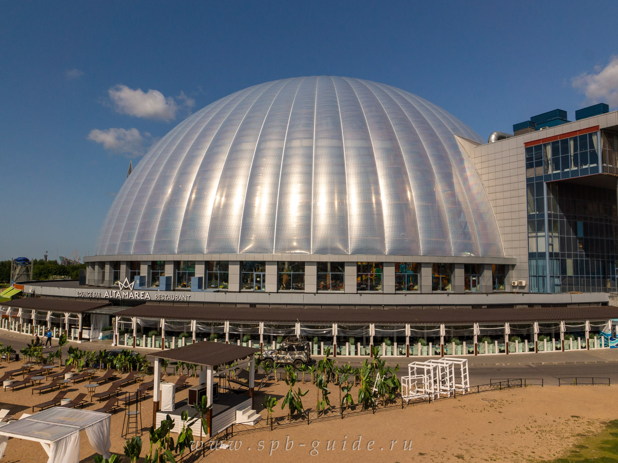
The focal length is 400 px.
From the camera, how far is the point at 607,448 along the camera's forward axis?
17532 mm

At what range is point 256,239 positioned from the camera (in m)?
40.9

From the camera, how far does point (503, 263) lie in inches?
1842

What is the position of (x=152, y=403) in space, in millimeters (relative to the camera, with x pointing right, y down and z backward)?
(-9298, 10212, -23641)

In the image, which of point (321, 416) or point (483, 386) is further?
point (483, 386)

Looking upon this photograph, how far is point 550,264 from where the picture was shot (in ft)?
154

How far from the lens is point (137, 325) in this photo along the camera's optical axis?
39.4m

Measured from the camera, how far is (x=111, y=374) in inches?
1104

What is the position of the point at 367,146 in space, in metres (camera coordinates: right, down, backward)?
(6.59, -9.63, -45.26)

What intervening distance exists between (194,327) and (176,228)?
511 inches

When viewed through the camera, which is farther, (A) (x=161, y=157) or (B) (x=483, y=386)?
(A) (x=161, y=157)

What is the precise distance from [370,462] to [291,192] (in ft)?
97.4

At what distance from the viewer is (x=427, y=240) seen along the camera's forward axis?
41.6 metres

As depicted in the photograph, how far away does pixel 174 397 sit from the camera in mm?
20405

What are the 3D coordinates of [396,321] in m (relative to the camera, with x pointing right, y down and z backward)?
(7.44, 7.69, -34.31)

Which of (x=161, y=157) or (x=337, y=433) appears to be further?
(x=161, y=157)

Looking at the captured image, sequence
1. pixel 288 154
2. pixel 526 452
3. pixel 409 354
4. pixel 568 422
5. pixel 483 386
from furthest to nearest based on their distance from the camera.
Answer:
pixel 288 154, pixel 409 354, pixel 483 386, pixel 568 422, pixel 526 452

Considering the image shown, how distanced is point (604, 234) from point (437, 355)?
31.8 m

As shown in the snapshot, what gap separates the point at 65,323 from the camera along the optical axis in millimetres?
43221

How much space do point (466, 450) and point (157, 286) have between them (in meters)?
36.5

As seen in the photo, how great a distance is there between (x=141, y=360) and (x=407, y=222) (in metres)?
27.6

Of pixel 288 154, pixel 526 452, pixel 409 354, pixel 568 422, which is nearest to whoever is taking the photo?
pixel 526 452

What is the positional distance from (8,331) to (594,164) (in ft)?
230
